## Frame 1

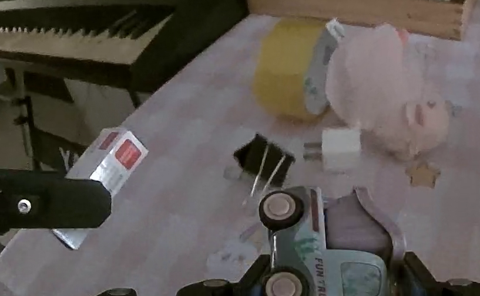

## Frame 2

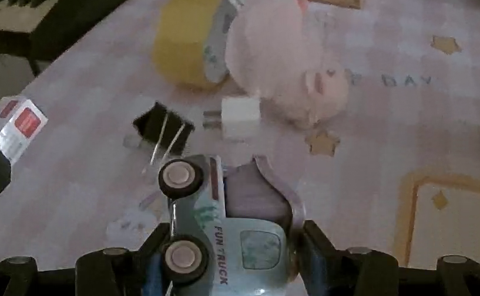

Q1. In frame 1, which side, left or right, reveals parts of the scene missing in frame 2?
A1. Left

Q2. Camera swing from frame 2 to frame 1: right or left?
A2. Left

